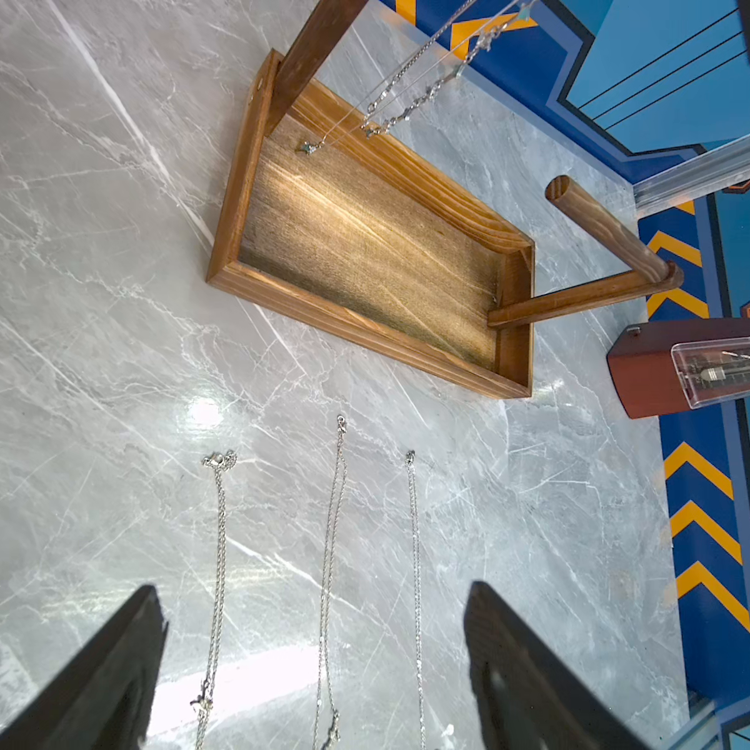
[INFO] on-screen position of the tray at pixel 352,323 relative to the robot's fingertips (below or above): above
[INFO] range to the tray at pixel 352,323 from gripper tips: 21.1 cm
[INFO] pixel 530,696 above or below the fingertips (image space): below
